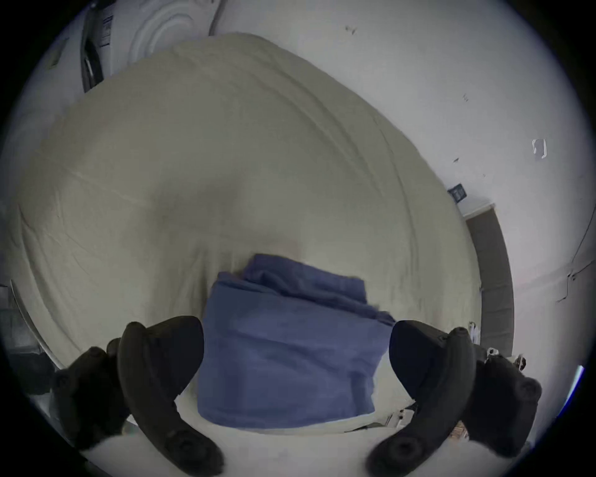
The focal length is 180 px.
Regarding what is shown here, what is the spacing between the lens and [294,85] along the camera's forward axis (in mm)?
332

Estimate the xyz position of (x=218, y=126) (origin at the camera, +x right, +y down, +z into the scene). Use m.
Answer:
(-0.115, -0.162, 0.202)

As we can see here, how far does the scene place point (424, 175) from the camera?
2.057ft

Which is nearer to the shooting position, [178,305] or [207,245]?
[178,305]

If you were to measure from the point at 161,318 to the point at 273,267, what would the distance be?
5.06 inches

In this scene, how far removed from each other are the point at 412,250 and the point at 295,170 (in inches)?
12.17

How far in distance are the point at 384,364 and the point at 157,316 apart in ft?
1.07

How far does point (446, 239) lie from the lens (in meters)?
0.53

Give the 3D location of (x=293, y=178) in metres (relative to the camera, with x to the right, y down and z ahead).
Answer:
(-0.007, -0.085, 0.236)

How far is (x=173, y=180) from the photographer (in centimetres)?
15.8

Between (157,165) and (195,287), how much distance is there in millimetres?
149

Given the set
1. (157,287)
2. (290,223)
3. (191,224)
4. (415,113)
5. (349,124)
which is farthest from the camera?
(415,113)

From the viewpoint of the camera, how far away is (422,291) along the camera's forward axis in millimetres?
333

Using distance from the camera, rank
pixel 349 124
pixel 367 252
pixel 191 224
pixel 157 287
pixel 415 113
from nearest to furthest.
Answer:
pixel 157 287, pixel 191 224, pixel 367 252, pixel 349 124, pixel 415 113

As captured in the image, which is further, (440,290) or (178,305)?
(440,290)

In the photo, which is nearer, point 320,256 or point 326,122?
point 320,256

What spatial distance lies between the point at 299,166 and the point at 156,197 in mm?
195

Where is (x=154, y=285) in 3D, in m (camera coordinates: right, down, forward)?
(-0.135, 0.044, 0.126)

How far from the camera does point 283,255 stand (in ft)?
0.65

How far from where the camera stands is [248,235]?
185mm

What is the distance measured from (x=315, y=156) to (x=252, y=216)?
6.29 inches

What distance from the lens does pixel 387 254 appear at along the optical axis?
0.29 metres

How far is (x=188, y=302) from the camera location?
5.47 inches
